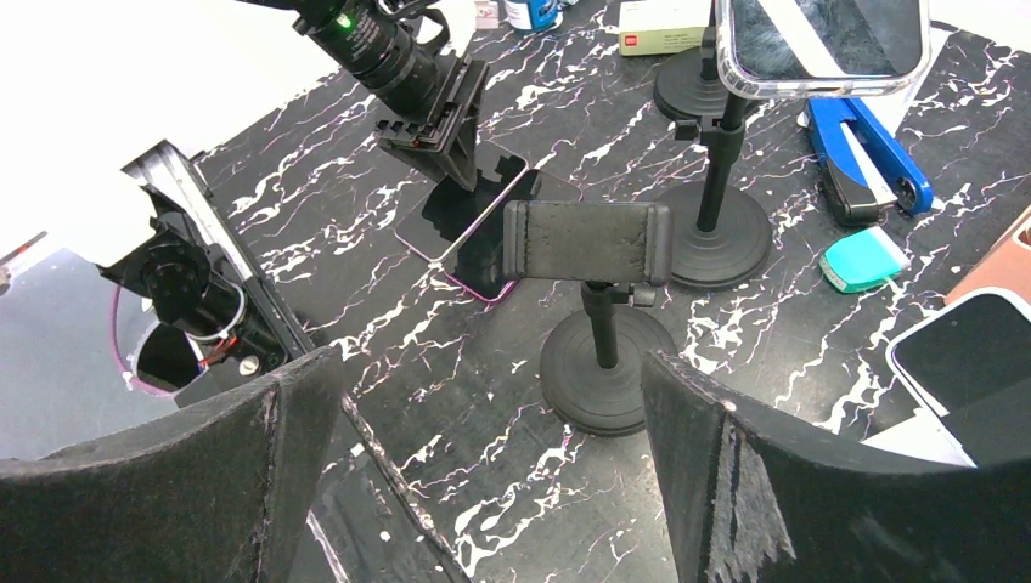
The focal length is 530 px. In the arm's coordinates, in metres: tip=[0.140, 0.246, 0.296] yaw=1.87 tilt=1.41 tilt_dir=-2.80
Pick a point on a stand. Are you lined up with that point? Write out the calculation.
Stand: pixel (599, 340)
Going straight down, the gripper lands at: (586, 511)
Gap right in the picture ~ 0.025 m
Gap up in the picture ~ 0.100 m
Picture right, in the arm's axes = (cos(yaw), sin(yaw)) = (cos(1.87), sin(1.87)) = (-0.295, 0.956)
Picture up, in the arm's axes = (-sin(yaw), cos(yaw)) = (-0.956, -0.295)
Move = gap right * picture right + gap up * picture up = 0.025 * (-0.295, 0.956) + 0.100 * (-0.956, -0.295) = (-0.103, -0.006) m
New position = tip + move = (0.140, 0.246) + (-0.103, -0.006) = (0.037, 0.240) m
Length of the move = sqrt((-0.103)**2 + (-0.006)**2) = 0.103 m
Lined up (within 0.02 m)? 0.103 >= 0.02, so no
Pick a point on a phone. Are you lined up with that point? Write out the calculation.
Phone: pixel (804, 47)
Going straight down, the gripper lands at: (586, 511)
Gap right in the picture ~ 0.119 m
Gap up in the picture ~ 0.120 m
Picture right, in the arm's axes = (cos(yaw), sin(yaw)) = (cos(1.87), sin(1.87)) = (-0.295, 0.956)
Picture up, in the arm's axes = (-sin(yaw), cos(yaw)) = (-0.956, -0.295)
Move = gap right * picture right + gap up * picture up = 0.119 * (-0.295, 0.956) + 0.120 * (-0.956, -0.295) = (-0.150, 0.078) m
New position = tip + move = (0.140, 0.246) + (-0.150, 0.078) = (-0.010, 0.324) m
Length of the move = sqrt((-0.150)**2 + 0.078**2) = 0.169 m
Lined up (within 0.02 m)? 0.169 >= 0.02, so no
